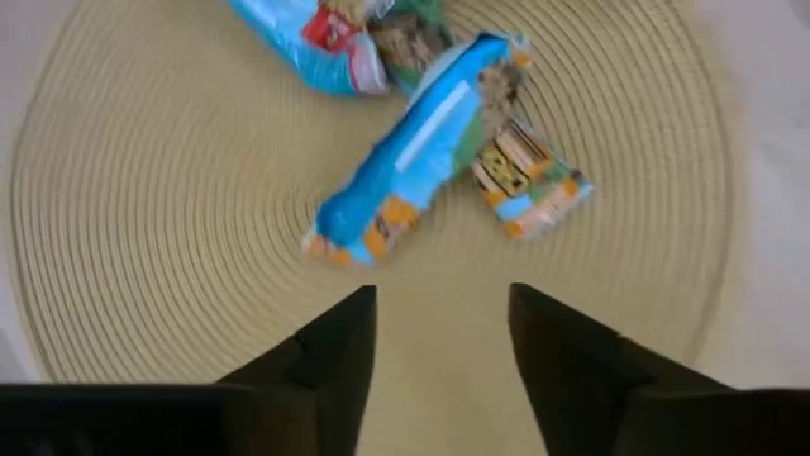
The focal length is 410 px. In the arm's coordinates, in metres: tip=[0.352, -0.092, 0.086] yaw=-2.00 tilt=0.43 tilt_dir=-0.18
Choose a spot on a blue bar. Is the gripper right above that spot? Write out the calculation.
Blue bar: pixel (308, 48)
Spot straight below the gripper: (450, 283)
Offset right in the picture: about -0.064 m
Offset up in the picture: about 0.108 m
Picture right, in the arm's axes = (cos(yaw), sin(yaw)) = (cos(-2.00), sin(-2.00)) = (-0.416, -0.909)
Picture up, in the arm's axes = (-sin(yaw), cos(yaw)) = (0.909, -0.416)
Move = offset right * picture right + offset up * picture up = -0.064 * (-0.416, -0.909) + 0.108 * (0.909, -0.416) = (0.125, 0.013) m
Target = tip + move = (0.352, -0.092) + (0.125, 0.013) = (0.477, -0.079) m
Length of the move = sqrt(0.125^2 + 0.013^2) = 0.126 m
Lined up (within 0.02 m)? 0.126 >= 0.02, so no
